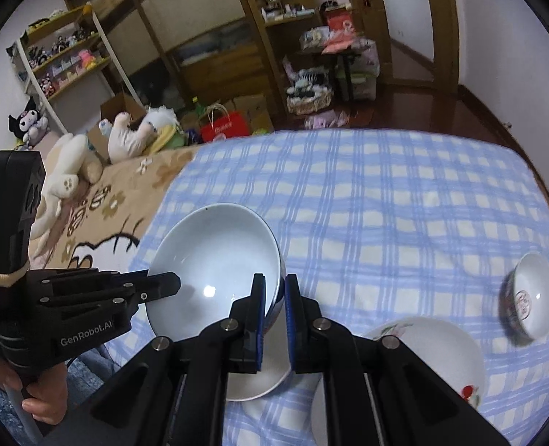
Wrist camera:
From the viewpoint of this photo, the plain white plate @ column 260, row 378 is 18 cm away.
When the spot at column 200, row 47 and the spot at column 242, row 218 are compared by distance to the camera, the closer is the spot at column 242, row 218.
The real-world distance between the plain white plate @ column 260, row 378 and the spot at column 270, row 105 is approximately 150 cm.
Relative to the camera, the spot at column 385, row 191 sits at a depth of 32 cm.
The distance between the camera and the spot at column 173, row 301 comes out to 16 cm.
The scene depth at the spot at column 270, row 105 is 135 cm.
